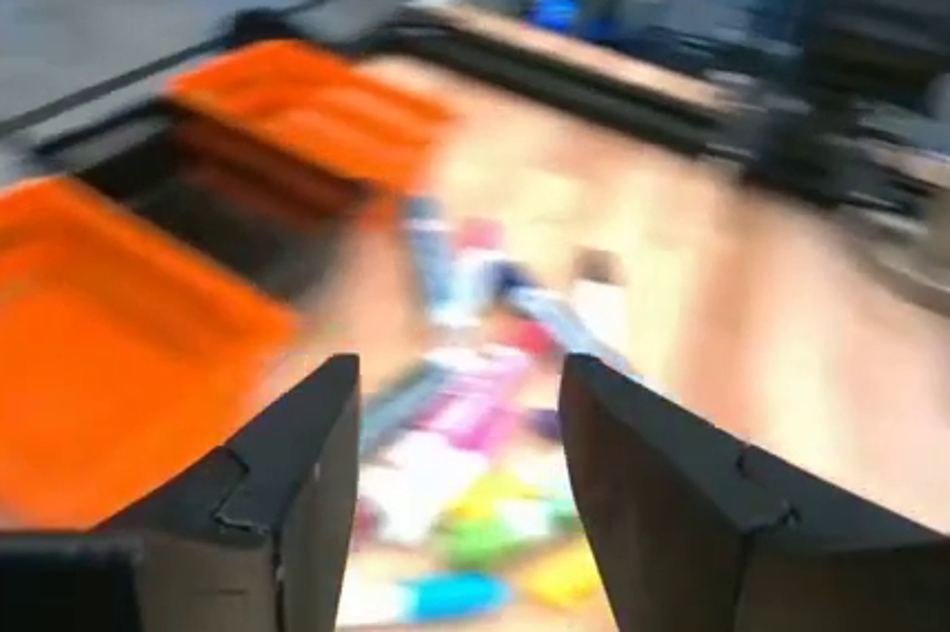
To point directly at the marker at (462, 595), which way does the arm need to shift in the wrist camera view, upward or downward?
down
how far ahead of the gripper tips is the marker at (462, 595) along its axis
0.102 metres
